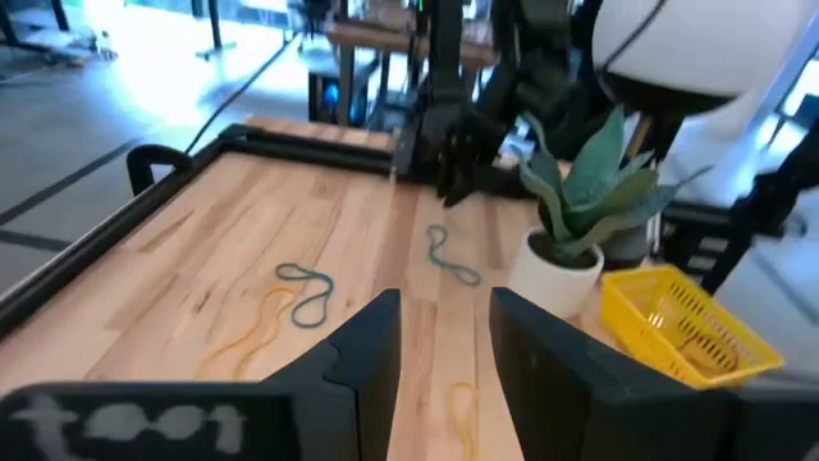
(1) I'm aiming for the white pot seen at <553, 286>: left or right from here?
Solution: right
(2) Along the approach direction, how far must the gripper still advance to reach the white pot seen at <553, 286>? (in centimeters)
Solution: roughly 33.0 cm
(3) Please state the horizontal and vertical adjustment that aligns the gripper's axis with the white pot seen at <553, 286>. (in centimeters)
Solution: 15.0 cm right; 16.1 cm down
